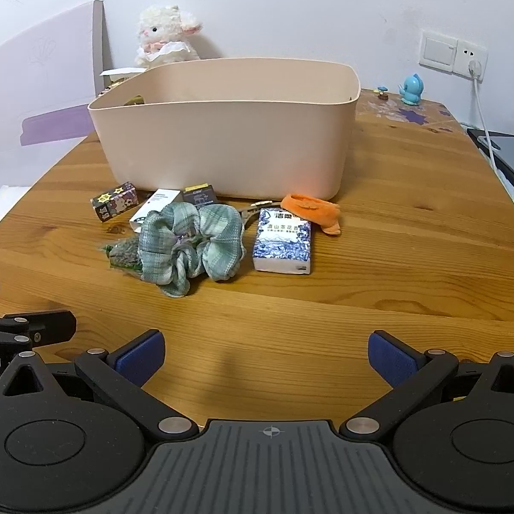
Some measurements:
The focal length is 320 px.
Sorting items by how far they are from the camera, closest first, does the blue-and-white tissue pack come after the white plush lamb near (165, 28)?
no
To bring the camera into contact with one of the blue-and-white tissue pack or the white plush lamb, which needs less travel?
the blue-and-white tissue pack
Would a line sliding down from the top of the photo reach the white plush lamb before the blue-and-white tissue pack?
yes
If an outpainting tool extended the scene outward past the blue-and-white tissue pack, away from the white plush lamb, which border would grow, left or right?
right
Which item needs a wide doorway for the arm to carry it through, the beige bin near (255, 128) or the blue-and-white tissue pack?
the beige bin
If I drag the blue-and-white tissue pack straight toward the white plush lamb, which way does it move in the image, right or left?
left
